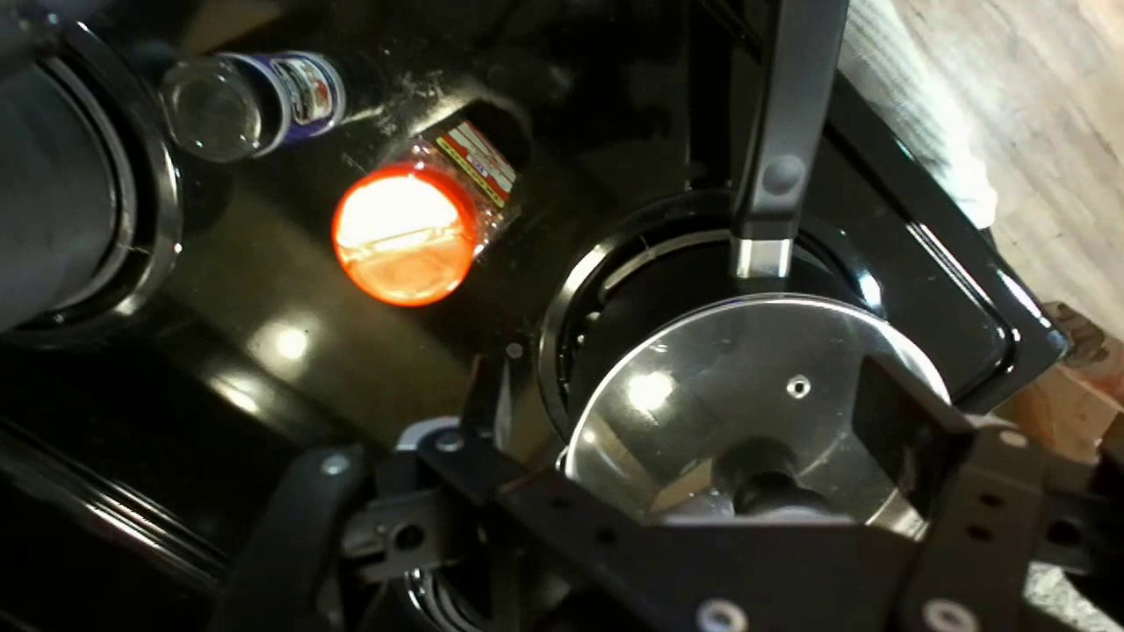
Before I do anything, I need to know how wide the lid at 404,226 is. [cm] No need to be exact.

6

